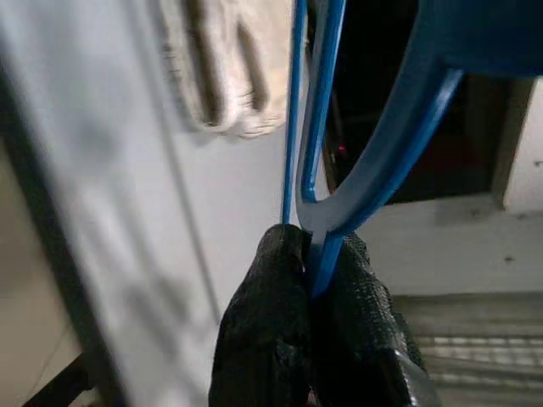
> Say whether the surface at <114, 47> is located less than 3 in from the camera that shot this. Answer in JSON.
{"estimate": false}
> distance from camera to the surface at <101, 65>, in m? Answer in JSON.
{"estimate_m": 0.143}
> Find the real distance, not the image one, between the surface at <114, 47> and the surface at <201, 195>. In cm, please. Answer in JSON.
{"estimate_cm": 9.4}
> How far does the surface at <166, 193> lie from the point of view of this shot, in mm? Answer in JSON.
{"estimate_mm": 182}
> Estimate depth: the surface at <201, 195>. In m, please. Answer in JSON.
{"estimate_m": 0.215}
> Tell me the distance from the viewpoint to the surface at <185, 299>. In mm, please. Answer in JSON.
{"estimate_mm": 190}
